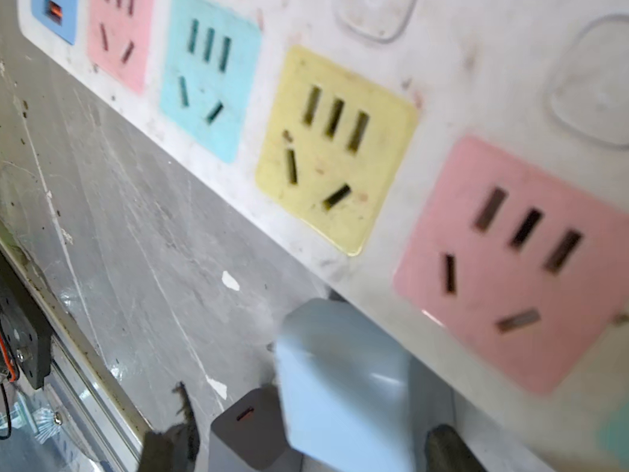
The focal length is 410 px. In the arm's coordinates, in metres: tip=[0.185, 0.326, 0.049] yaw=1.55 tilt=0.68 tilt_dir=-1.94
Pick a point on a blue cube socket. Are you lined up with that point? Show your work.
Blue cube socket: at (213, 41)
Going straight down, the gripper lands at: (333, 417)
Error right in the image ≈ -0.036 m
Error up in the image ≈ 0.086 m
Image right, in the arm's axes = (cos(yaw), sin(yaw)) = (cos(1.55), sin(1.55)) = (0.021, 1.000)
Image up, in the arm's axes = (-sin(yaw), cos(yaw)) = (-1.000, 0.021)
Move = error right × image right + error up × image up = -0.036 × (0.021, 1.000) + 0.086 × (-1.000, 0.021) = (-0.087, -0.034) m
Goal = tip + move = (0.185, 0.326) + (-0.087, -0.034) = (0.098, 0.292) m
Distance to move = √((-0.087)² + (-0.034)²) = 0.093 m
Lined up (within 0.02 m)? 0.093 ≥ 0.02, so no
